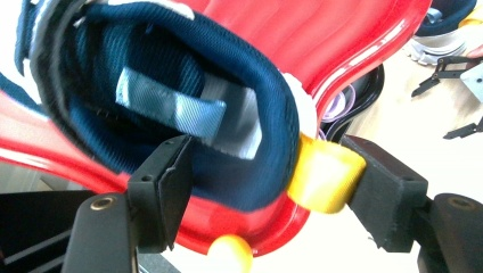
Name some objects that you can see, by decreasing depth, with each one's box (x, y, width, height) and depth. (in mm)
1. red plastic tray: [0, 0, 431, 256]; 179 mm
2. yellow ball: [207, 234, 46, 39]; 160 mm

